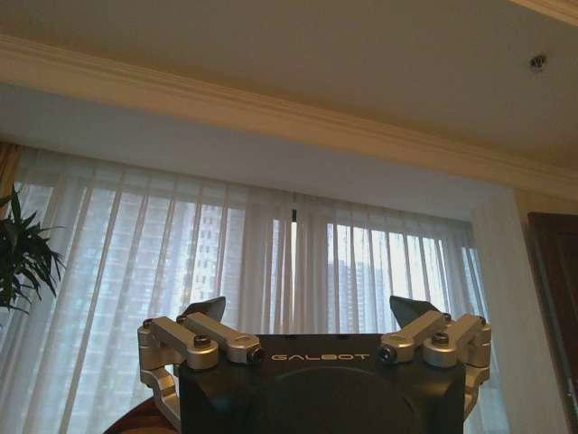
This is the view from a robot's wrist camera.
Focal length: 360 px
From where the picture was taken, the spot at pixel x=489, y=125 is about 2.19 m away.
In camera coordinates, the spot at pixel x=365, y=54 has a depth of 1.74 m.
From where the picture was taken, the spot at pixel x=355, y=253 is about 2.99 m away.
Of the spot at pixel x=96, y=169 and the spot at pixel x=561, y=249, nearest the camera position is the spot at pixel x=561, y=249.
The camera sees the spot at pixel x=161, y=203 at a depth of 2.60 m.
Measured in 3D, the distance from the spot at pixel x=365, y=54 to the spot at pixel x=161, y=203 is 1.72 m.
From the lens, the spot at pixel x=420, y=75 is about 1.84 m away.
